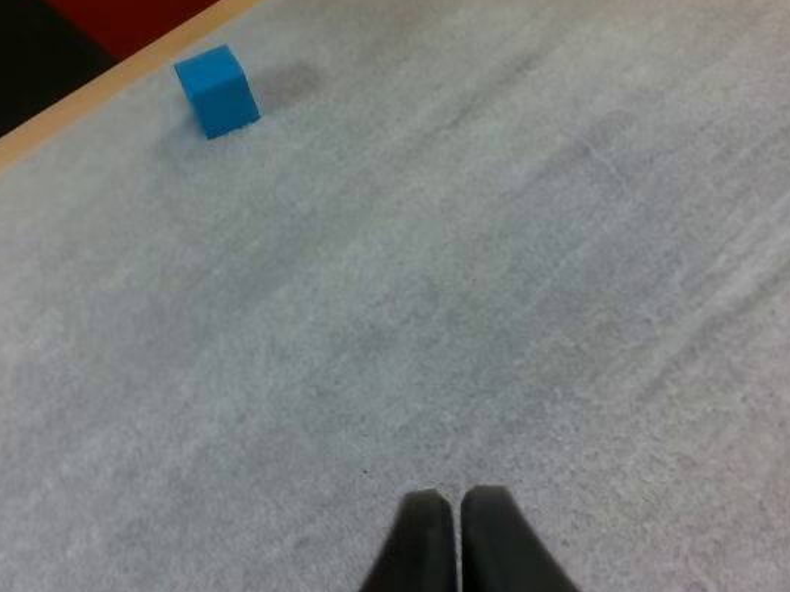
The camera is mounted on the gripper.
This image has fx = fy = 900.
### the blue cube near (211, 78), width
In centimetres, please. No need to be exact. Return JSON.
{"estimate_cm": 4}

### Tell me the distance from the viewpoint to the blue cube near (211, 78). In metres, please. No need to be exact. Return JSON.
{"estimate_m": 0.58}

